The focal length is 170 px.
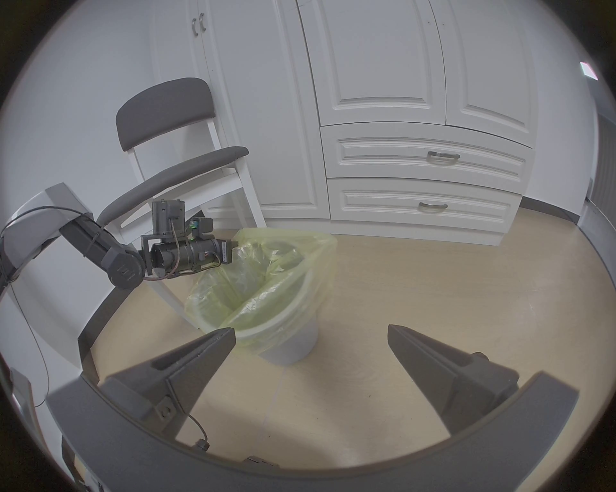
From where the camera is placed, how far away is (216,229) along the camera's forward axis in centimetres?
101.8

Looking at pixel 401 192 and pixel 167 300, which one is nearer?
pixel 167 300

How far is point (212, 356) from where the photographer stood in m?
0.065

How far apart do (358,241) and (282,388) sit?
0.581 meters

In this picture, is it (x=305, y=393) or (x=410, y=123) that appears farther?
(x=410, y=123)

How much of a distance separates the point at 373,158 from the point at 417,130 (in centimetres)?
16.6

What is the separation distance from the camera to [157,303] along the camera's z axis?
1.862 feet

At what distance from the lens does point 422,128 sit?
37.3cm

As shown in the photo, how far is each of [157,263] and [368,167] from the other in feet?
2.003

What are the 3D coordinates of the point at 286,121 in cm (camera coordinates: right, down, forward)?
(-7.3, -43.0, 49.1)

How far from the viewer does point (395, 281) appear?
0.501 metres

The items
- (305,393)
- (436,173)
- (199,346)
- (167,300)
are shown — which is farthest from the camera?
(436,173)

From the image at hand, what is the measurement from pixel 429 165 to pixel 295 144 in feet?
1.512

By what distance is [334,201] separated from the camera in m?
0.642

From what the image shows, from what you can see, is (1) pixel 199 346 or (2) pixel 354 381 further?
(2) pixel 354 381

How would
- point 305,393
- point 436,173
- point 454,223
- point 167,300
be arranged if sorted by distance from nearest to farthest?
point 305,393 → point 167,300 → point 436,173 → point 454,223

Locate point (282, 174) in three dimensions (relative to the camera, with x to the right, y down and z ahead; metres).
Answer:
(-0.098, -0.287, 0.630)

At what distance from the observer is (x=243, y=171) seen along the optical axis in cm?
35.9

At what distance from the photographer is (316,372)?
338 mm

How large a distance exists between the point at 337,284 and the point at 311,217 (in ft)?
1.076

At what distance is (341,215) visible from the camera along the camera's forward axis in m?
0.672

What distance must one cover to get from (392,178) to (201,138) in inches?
32.58

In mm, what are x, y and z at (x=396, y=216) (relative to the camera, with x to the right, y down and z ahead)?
(346, -114, 595)
